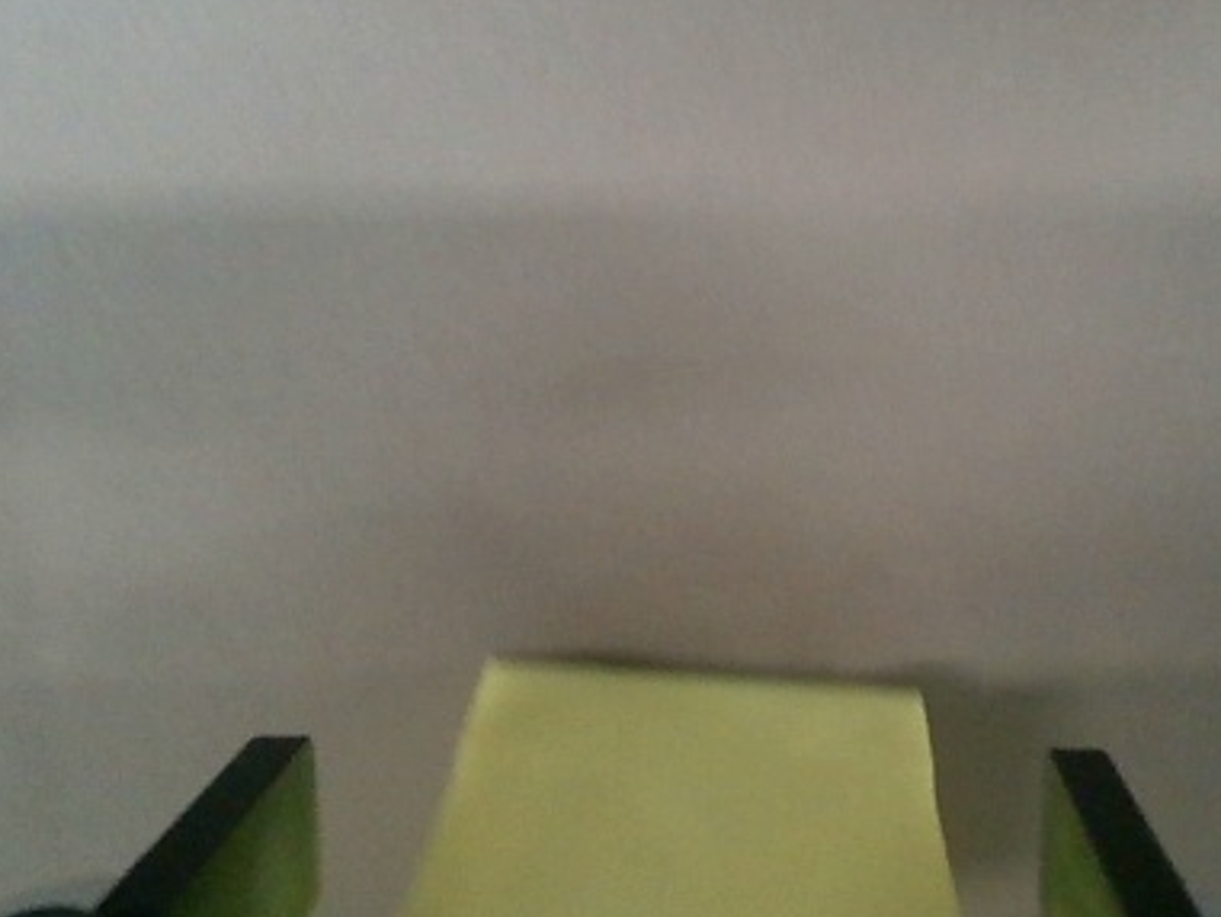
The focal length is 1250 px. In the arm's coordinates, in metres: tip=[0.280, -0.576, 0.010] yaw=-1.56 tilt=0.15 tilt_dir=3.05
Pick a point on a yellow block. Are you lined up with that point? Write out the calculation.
Yellow block: pixel (674, 889)
Spot straight below the gripper: (681, 810)
Offset right in the picture ≈ 0.002 m
Offset up in the picture ≈ 0.009 m (measured in the arm's xy plane; from this camera angle, the point appears below the landing spot)
Picture right, in the arm's axes = (cos(yaw), sin(yaw)) = (cos(-1.56), sin(-1.56)) = (0.011, -1.000)
Picture up, in the arm's axes = (-sin(yaw), cos(yaw)) = (1.000, 0.011)
Move = offset right × picture right + offset up × picture up = 0.002 × (0.011, -1.000) + 0.009 × (1.000, 0.011) = (0.009, -0.002) m
Goal = tip + move = (0.280, -0.576) + (0.009, -0.002) = (0.289, -0.578) m
Length of the move = √(0.009² + (-0.002)²) = 0.009 m
Lined up (within 0.02 m)? 0.009 < 0.02, so yes
